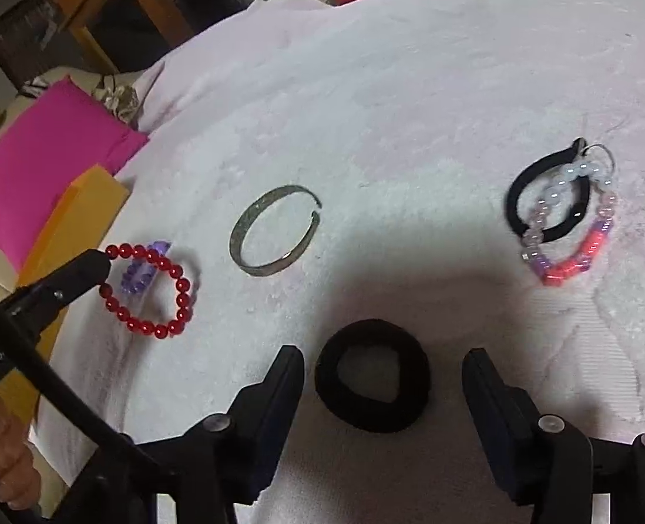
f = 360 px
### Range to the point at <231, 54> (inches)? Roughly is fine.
Roughly 23 in.

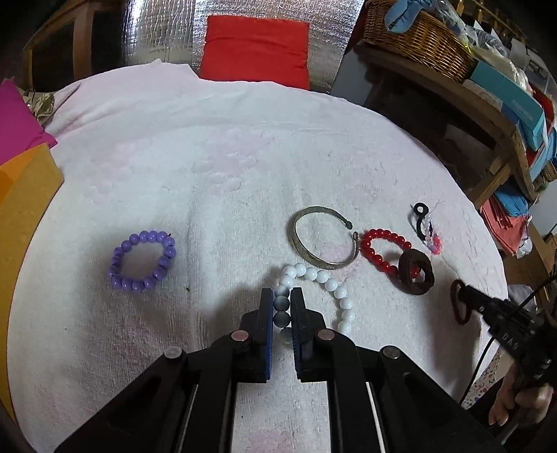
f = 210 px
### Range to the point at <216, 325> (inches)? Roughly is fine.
Roughly 5 in.

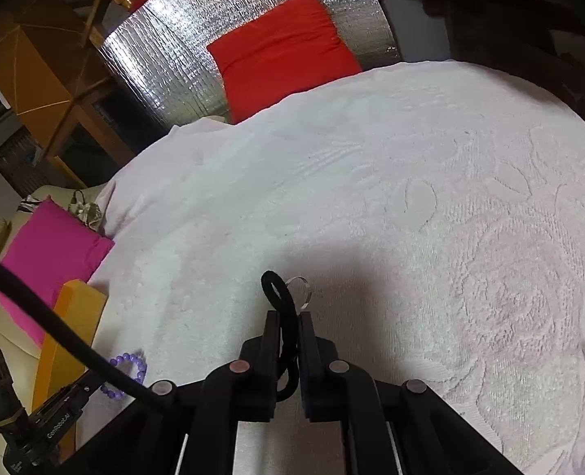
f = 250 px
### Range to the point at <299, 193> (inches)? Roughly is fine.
Roughly 10 in.

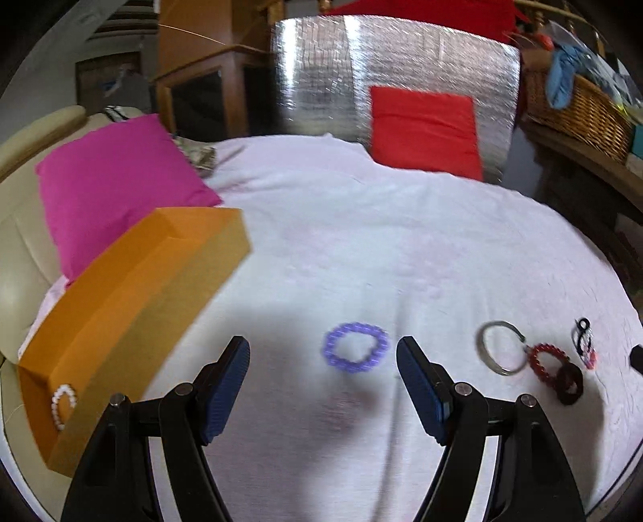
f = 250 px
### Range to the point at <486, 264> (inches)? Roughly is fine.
Roughly 11 in.

